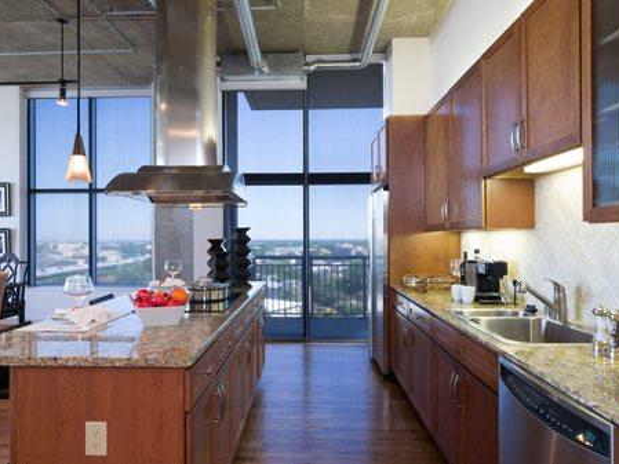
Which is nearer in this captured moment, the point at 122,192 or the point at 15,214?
the point at 122,192

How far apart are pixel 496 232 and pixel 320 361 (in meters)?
2.33

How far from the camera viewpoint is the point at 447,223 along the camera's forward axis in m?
3.53

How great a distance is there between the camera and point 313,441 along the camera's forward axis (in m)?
3.06

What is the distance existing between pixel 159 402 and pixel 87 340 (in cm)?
49

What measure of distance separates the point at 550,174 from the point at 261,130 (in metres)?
3.92

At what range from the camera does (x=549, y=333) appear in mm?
2438

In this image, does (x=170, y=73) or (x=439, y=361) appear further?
(x=170, y=73)

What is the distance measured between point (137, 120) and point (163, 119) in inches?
153

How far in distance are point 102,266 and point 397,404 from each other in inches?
191

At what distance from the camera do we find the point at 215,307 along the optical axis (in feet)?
9.01

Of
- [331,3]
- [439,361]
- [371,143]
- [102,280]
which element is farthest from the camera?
[102,280]

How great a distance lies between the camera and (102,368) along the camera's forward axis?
1718mm

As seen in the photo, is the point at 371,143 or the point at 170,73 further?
the point at 371,143

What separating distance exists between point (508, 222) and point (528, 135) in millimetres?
830

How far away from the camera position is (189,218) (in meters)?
5.74

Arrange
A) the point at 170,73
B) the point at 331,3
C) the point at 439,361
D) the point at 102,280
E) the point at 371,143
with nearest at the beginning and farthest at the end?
the point at 439,361 < the point at 170,73 < the point at 331,3 < the point at 371,143 < the point at 102,280

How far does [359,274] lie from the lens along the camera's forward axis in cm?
601

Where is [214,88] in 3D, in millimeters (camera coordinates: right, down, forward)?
(-704, -1059, 3362)

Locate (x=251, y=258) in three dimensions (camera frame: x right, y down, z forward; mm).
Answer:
(-771, 348, 6052)

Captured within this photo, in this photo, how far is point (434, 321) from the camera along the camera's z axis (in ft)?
9.13

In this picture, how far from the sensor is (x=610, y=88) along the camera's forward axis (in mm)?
1643

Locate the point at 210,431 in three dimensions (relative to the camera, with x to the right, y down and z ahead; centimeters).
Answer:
(-44, 89, 202)
